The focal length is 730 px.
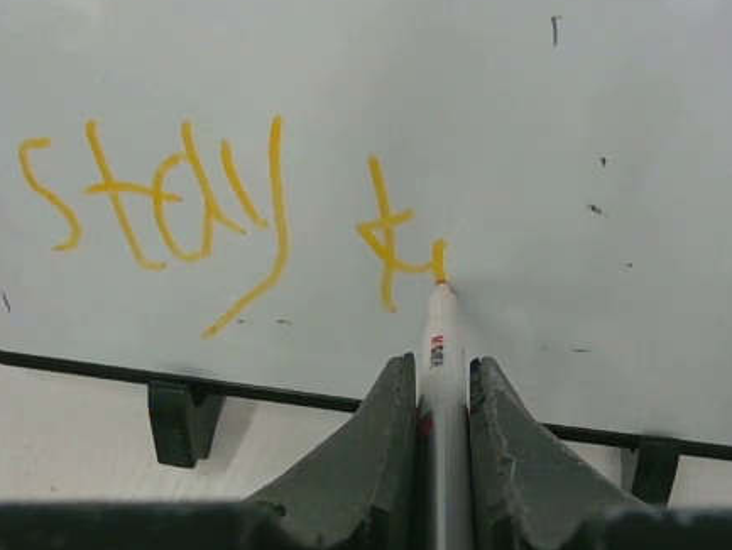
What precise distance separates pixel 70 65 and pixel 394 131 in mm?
94

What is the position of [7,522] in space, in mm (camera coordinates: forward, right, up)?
(36, -17, -12)

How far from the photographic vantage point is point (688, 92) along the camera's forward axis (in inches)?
7.23

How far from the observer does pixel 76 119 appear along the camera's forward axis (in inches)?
8.97

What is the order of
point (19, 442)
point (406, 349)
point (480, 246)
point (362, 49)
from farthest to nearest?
point (19, 442)
point (406, 349)
point (480, 246)
point (362, 49)

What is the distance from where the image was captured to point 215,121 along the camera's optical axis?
0.715ft

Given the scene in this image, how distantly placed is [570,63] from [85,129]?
14.3 centimetres

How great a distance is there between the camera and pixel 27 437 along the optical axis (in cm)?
27.4

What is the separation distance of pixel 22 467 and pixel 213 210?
120 millimetres

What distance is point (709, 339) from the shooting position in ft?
0.716

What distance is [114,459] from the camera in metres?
0.268

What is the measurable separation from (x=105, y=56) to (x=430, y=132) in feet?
0.307

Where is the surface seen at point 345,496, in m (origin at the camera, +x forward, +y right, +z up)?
(0.080, -0.002, -0.024)

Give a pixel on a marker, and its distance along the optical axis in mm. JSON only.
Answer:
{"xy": [438, 324], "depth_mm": 182}

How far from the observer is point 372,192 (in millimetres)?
218

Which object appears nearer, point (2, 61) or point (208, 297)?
point (2, 61)

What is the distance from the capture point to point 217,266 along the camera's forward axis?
244mm

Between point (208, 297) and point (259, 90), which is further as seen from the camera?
point (208, 297)
